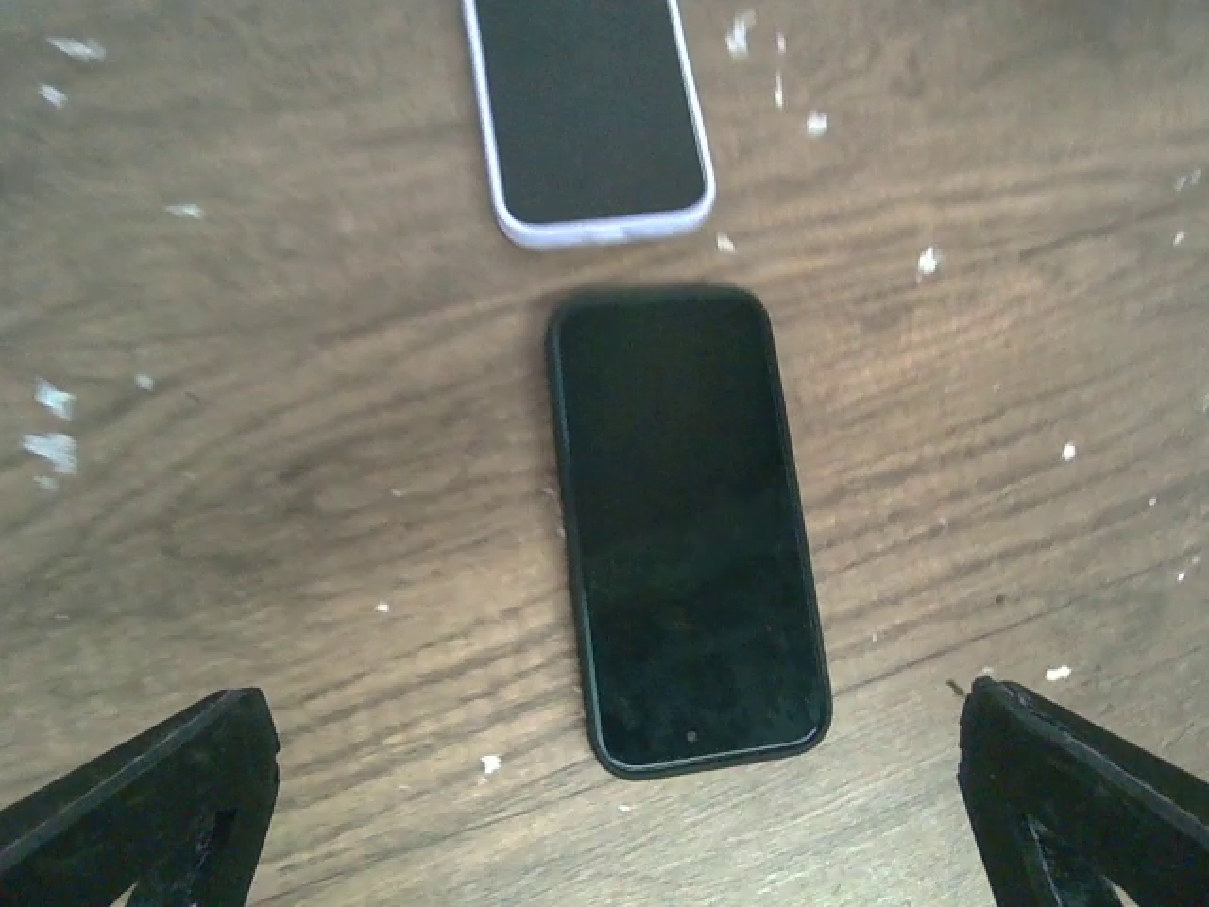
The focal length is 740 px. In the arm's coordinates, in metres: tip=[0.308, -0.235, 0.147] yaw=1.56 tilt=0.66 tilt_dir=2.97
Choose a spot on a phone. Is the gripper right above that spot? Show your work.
Phone: pixel (699, 628)
Where the gripper would land: (562, 669)
Error right in the image ≈ 0.041 m
Error up in the image ≈ 0.012 m
Image right, in the arm's axes = (cos(yaw), sin(yaw)) = (cos(1.56), sin(1.56)) = (0.011, 1.000)
Image up, in the arm's axes = (-sin(yaw), cos(yaw)) = (-1.000, 0.011)
Move = error right · image right + error up · image up = 0.041 · (0.011, 1.000) + 0.012 · (-1.000, 0.011) = (-0.012, 0.041) m
Target = tip + move = (0.308, -0.235) + (-0.012, 0.041) = (0.296, -0.194) m
Distance to move = √((-0.012)² + 0.041²) = 0.043 m
Lined up (within 0.02 m)? 0.043 ≥ 0.02, so no
